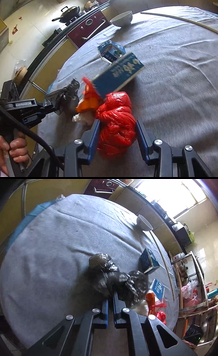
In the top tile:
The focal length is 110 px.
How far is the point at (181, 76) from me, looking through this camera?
143 mm
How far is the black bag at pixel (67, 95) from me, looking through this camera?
224 mm
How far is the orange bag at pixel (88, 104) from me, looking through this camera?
172 mm
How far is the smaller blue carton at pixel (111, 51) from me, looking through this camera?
230 mm
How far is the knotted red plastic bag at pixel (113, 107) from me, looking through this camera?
124 mm
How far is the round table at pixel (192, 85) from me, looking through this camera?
124 mm
